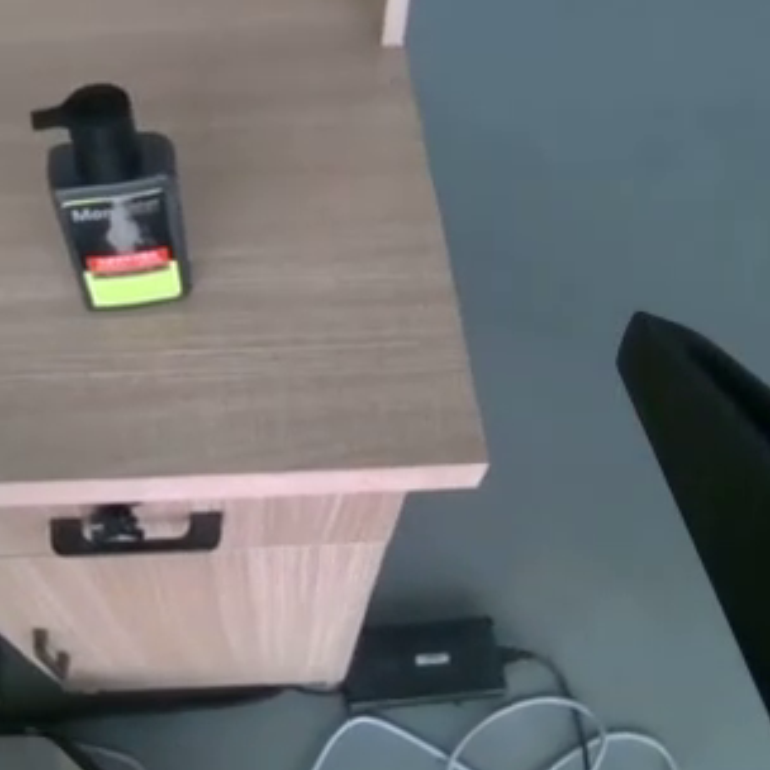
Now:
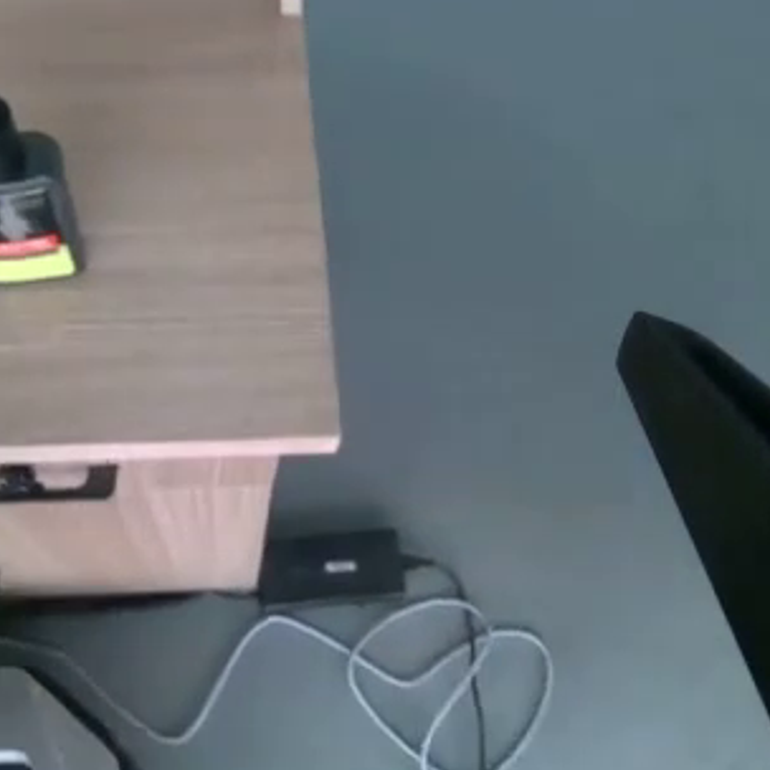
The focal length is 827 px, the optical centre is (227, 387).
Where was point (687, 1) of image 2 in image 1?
[750, 80]
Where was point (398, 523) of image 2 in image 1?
[494, 611]
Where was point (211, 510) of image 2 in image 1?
[315, 575]
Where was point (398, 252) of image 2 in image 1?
[473, 328]
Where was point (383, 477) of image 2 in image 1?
[473, 562]
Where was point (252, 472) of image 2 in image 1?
[370, 521]
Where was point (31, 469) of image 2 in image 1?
[131, 512]
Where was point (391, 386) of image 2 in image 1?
hidden
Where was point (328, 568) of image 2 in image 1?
[418, 661]
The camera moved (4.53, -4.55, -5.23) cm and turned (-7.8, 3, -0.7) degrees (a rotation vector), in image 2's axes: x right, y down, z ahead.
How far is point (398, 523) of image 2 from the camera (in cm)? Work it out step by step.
In image 1: (494, 611)
Lens distortion: small
With the camera's turn undone = (494, 611) rotated by (7.8, -3, 0.7) degrees = (439, 494)
Shift in x = 439 - 398 = 41 px
Pixels from centre = 439 - 227 = 212 px
Depth = (focal length · move right - pixels from centre · move ahead) / shift = (827 · 4.53 - 212 · (-5.23)) / 41 = (3746.31 - (-1108.76)) / 41 = 4855.07 / 41 = 118.4 cm
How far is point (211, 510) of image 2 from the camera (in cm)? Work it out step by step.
In image 1: (315, 575)
Lens distortion: small
With the camera's turn undone = (315, 575) rotated by (7.8, -3, 0.7) degrees = (268, 460)
Shift in x = 268 - 211 = 57 px
Pixels from centre = 268 - 227 = 41 px
Depth = (focal length · move right - pixels from centre · move ahead) / shift = (827 · 4.53 - 41 · (-5.23)) / 57 = (3746.31 - (-214.43)) / 57 = 3960.74 / 57 = 69.5 cm
